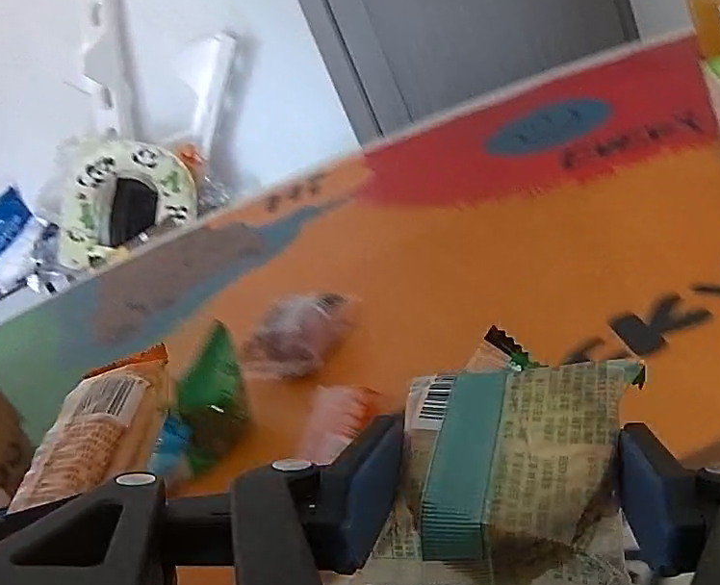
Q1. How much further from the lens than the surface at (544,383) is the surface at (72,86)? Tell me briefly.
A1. About 179.0 centimeters further away.

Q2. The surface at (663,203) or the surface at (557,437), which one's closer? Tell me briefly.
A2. Closer: the surface at (557,437)

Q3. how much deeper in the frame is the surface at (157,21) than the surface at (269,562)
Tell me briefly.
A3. by 176.9 centimeters

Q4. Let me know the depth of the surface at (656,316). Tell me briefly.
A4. Around 27.2 centimeters.

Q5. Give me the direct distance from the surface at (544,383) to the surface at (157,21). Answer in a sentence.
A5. I'd say 196.7 centimeters.

